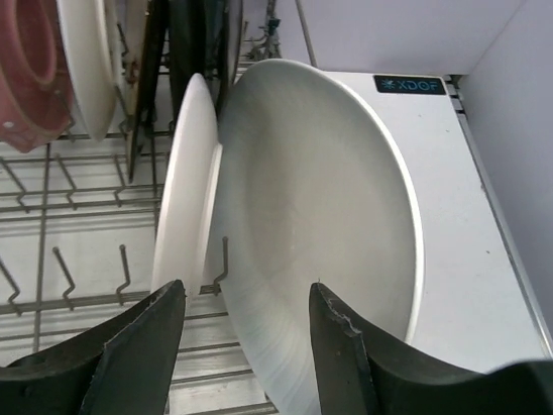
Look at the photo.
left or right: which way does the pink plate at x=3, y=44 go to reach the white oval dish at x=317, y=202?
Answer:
right
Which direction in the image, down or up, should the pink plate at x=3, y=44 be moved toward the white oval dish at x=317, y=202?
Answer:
down
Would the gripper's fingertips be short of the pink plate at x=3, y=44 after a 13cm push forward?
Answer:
yep
